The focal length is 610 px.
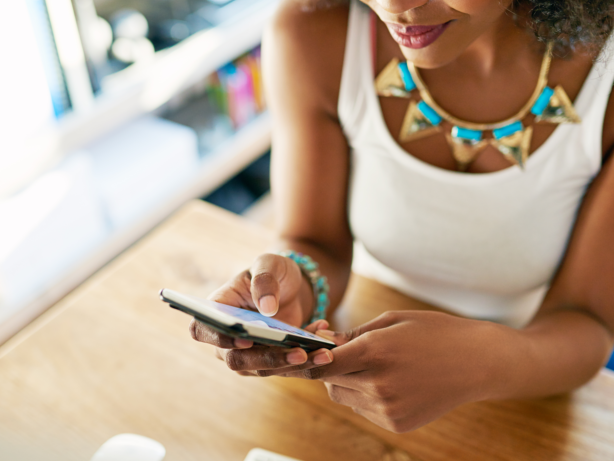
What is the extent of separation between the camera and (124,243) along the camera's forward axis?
5.66 ft

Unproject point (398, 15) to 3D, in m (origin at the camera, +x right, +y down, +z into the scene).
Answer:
(0.10, -0.23, 0.66)

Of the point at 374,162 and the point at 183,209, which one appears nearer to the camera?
the point at 374,162

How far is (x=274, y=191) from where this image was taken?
95cm

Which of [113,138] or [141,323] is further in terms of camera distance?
[113,138]

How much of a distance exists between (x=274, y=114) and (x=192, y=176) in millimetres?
1002

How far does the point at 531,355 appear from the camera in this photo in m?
0.67

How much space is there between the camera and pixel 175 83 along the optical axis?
169cm

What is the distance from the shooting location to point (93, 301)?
2.78ft

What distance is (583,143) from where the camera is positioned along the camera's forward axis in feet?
2.55

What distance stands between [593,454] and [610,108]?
40cm

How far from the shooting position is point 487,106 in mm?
832

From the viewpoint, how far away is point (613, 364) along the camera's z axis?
0.98 metres

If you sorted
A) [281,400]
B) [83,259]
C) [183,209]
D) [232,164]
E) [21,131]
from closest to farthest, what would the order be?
[281,400], [183,209], [21,131], [83,259], [232,164]

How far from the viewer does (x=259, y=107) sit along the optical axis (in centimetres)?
212

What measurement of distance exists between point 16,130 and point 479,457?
119 centimetres

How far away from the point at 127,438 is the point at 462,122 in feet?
1.90

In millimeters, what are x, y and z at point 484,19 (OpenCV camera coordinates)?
(198, -236, 689)

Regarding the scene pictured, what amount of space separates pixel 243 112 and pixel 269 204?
13.2 inches

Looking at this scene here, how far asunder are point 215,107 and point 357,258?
111 cm

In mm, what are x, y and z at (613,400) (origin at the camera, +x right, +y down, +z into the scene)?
(356, 197, 724)

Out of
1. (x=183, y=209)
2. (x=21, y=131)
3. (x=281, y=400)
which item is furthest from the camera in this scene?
(x=21, y=131)
